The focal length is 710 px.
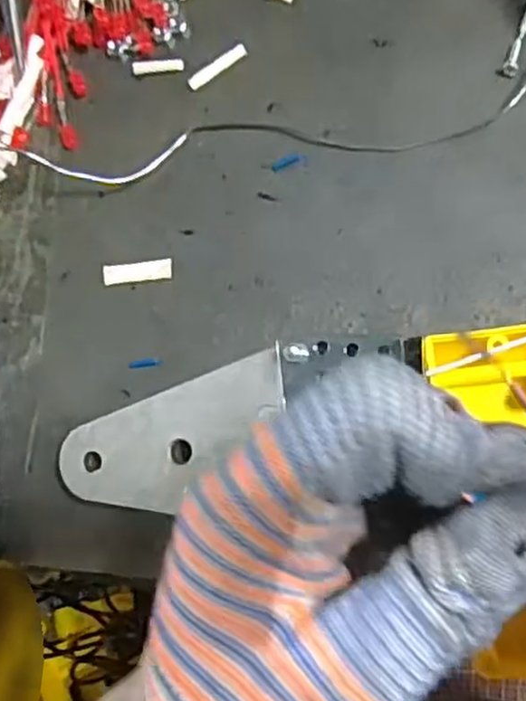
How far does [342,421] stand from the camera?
4.99 inches

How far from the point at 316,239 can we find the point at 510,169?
7.6 cm

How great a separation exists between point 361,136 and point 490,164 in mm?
50

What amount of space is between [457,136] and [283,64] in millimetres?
74

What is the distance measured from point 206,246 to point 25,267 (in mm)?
76

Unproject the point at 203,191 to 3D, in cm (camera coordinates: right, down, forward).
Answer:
(-2.2, -6.0, 29.3)

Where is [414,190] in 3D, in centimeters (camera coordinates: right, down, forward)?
(5.9, -5.9, 27.7)

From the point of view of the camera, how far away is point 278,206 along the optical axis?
28.6 cm

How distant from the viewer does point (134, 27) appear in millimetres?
308

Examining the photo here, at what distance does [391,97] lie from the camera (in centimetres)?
28.5

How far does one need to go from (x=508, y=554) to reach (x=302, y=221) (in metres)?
0.186

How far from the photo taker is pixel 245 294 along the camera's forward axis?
282 millimetres

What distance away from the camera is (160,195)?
295 mm

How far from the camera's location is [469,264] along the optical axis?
26.8 centimetres

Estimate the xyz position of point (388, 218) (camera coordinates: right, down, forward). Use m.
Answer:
(0.049, -0.049, 0.278)

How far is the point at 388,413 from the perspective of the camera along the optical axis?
126 millimetres

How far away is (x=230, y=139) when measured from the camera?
295 mm

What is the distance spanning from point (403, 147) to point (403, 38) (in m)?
0.043
